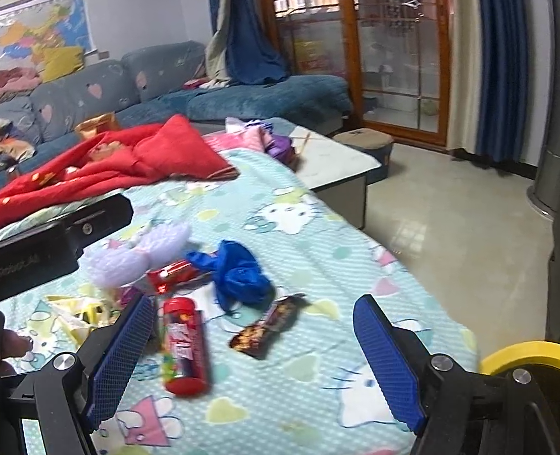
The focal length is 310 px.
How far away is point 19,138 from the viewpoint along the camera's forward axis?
1.519m

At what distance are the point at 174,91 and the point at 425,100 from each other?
2.199m

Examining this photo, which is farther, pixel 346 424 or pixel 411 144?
pixel 411 144

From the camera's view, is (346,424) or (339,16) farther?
(339,16)

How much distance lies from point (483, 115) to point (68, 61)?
3.238m

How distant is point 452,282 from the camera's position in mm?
1001

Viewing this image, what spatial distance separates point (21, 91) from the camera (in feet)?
5.490

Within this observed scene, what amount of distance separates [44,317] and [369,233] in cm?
122.0

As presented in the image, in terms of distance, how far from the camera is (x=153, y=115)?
1.992 m

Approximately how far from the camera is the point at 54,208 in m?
0.499

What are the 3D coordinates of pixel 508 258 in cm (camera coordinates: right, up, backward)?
(97.3, -13.6, -104.8)

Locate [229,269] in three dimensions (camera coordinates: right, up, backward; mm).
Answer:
(-49, -41, -298)

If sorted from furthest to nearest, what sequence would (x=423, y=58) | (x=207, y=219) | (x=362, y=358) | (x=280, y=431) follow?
(x=423, y=58) → (x=207, y=219) → (x=362, y=358) → (x=280, y=431)

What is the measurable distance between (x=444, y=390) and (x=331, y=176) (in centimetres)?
81.8

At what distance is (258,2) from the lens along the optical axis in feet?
7.334

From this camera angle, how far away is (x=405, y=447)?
0.170m

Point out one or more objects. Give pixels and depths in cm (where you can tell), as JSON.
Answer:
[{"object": "dark wrapper", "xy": [268, 323], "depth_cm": 25.8}, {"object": "candy tube", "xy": [182, 351], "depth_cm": 22.3}, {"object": "yellow-rimmed bin", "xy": [558, 417]}, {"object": "red quilt", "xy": [114, 169], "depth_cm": 55.4}, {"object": "blue sofa", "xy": [205, 89]}]

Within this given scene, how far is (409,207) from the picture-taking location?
142.7 cm
